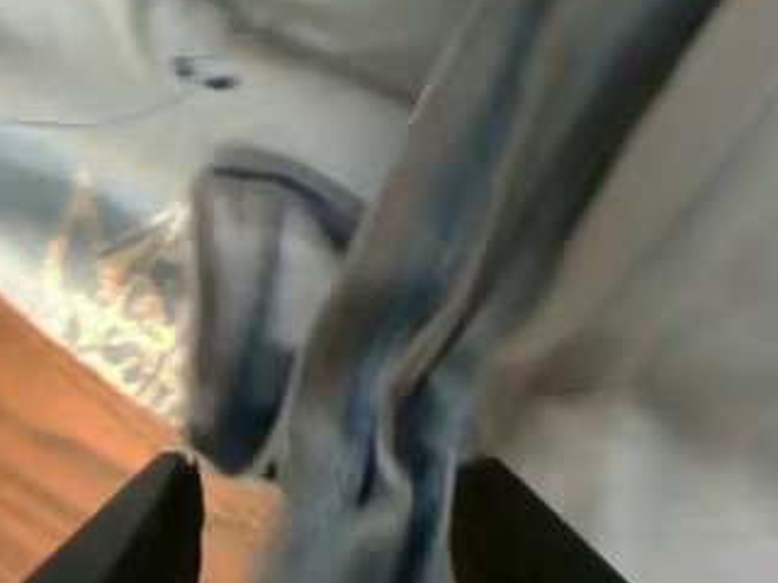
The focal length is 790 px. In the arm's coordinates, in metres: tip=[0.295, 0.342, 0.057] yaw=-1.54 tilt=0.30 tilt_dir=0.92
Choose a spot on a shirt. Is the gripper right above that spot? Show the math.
Shirt: at (769, 261)
Spot straight below the gripper: (374, 374)
Offset right in the picture ≈ 0.063 m
Offset up in the picture ≈ 0.016 m
Picture right, in the arm's axes = (cos(yaw), sin(yaw)) = (cos(-1.54), sin(-1.54)) = (0.031, -1.000)
Picture up, in the arm's axes = (-sin(yaw), cos(yaw)) = (1.000, 0.031)
Move = offset right × picture right + offset up × picture up = 0.063 × (0.031, -1.000) + 0.016 × (1.000, 0.031) = (0.018, -0.063) m
Goal = tip + move = (0.295, 0.342) + (0.018, -0.063) = (0.313, 0.279) m
Distance to move = √(0.018² + (-0.063)²) = 0.066 m
Lined up (within 0.02 m)? 0.066 ≥ 0.02, so no
